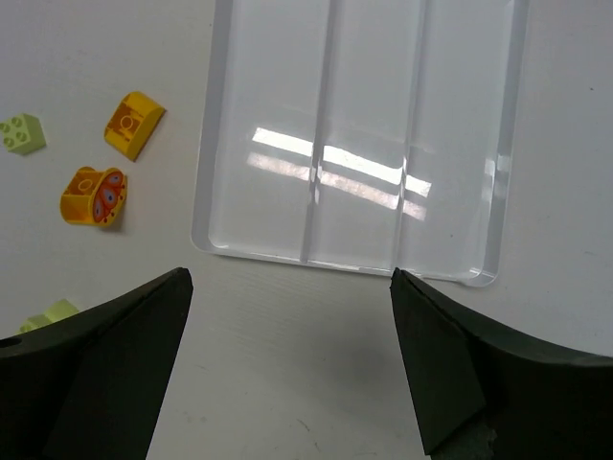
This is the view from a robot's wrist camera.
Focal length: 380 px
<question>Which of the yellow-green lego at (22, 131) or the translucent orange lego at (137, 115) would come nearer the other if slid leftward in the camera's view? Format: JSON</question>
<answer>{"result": "the translucent orange lego"}</answer>
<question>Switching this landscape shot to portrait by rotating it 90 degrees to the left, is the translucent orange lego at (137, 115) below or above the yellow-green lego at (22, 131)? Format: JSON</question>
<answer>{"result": "above"}</answer>
